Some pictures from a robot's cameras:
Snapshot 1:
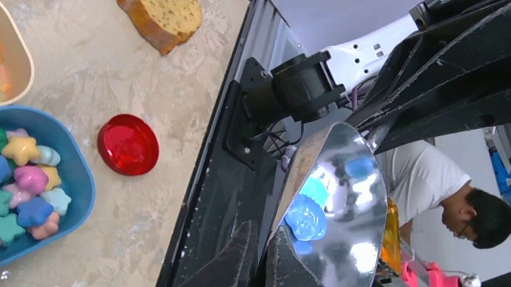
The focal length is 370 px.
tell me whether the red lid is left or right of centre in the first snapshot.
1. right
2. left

2.

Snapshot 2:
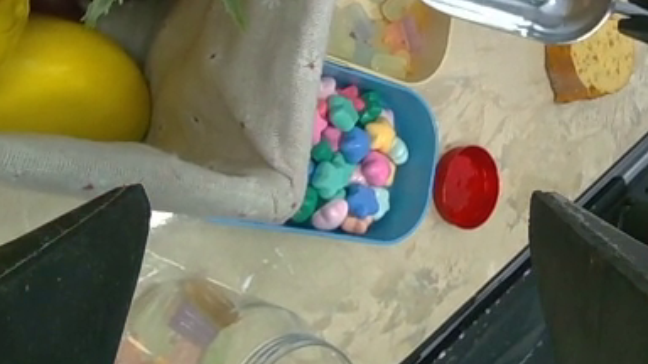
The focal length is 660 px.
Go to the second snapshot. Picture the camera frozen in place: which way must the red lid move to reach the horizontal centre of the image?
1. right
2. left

2.

